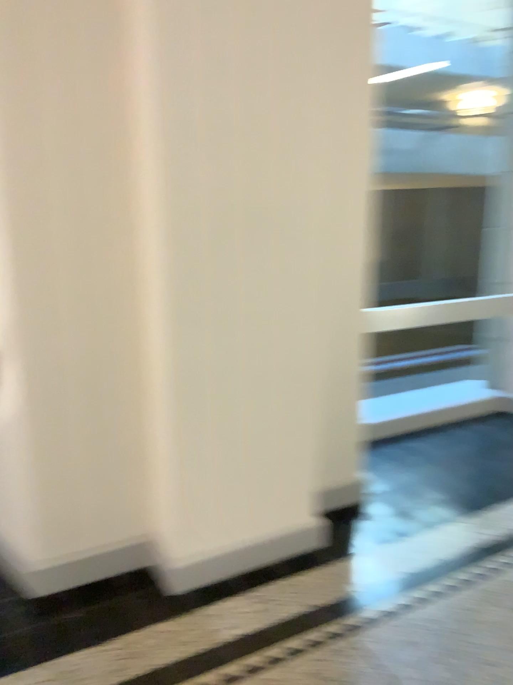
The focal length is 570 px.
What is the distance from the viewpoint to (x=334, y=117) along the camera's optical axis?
2.52m

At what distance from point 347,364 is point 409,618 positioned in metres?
1.19

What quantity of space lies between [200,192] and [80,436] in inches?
41.2

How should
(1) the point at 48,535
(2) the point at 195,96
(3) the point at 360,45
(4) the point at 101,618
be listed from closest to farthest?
(2) the point at 195,96 < (4) the point at 101,618 < (1) the point at 48,535 < (3) the point at 360,45

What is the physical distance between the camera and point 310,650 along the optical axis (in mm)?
1949

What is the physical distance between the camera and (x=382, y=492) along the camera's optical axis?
3035 millimetres

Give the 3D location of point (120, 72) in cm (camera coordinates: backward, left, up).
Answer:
(-205, 49, 96)

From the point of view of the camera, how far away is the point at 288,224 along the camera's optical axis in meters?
2.22

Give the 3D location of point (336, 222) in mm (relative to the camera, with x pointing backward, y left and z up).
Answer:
(-2648, -367, 548)

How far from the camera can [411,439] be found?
12.2 feet

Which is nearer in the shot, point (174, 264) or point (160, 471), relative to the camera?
point (174, 264)

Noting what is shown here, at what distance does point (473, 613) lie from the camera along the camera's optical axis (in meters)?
2.14

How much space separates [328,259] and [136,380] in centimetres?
103

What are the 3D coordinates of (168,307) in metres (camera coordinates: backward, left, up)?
(-2.05, 0.32, 0.12)

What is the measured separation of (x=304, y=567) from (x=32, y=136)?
198 centimetres

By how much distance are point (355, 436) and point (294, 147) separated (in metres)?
1.63

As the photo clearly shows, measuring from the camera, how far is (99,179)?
2082 mm

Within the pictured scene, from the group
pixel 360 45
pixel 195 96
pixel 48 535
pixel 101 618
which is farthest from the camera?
pixel 360 45

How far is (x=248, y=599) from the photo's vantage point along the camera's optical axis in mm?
2207

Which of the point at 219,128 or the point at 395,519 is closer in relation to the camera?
the point at 219,128

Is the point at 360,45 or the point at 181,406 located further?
the point at 360,45

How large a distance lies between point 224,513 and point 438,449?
1.77 m

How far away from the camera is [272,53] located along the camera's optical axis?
2053mm
